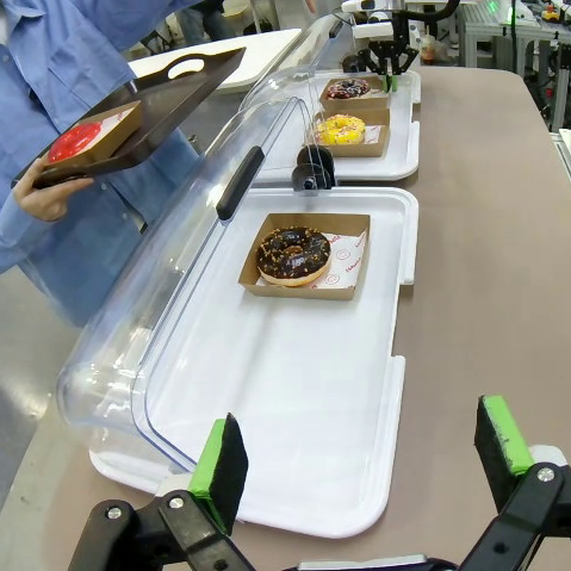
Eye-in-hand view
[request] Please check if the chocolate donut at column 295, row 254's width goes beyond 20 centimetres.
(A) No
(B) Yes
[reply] A
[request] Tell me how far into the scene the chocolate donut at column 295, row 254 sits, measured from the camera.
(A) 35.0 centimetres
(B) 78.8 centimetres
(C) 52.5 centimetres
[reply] C
